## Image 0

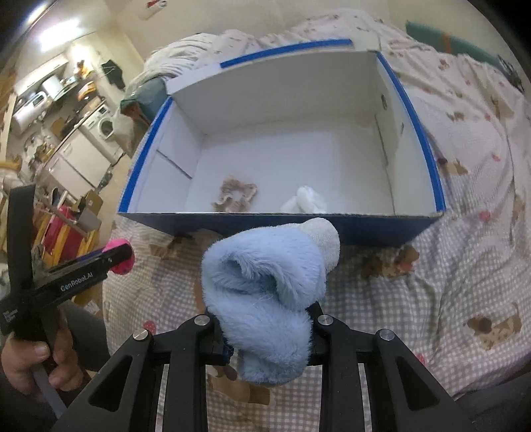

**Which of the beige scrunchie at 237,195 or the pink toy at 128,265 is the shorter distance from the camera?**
pink toy

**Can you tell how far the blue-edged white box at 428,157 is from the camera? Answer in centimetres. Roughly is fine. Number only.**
11

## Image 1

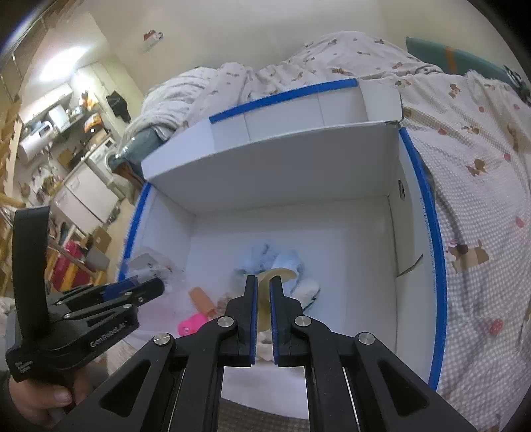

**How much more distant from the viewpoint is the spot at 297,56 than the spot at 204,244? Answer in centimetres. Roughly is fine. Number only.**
53

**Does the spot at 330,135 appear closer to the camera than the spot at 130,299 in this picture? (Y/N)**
N

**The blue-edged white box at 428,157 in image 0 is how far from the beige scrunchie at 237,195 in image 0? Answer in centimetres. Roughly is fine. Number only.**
25

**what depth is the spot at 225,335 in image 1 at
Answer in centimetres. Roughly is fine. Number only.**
7

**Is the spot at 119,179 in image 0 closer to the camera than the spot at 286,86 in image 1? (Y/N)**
N

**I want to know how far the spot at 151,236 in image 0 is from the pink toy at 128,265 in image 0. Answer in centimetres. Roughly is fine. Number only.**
14

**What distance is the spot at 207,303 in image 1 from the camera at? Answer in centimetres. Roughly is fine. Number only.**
27

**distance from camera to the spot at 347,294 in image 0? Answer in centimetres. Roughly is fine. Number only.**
18

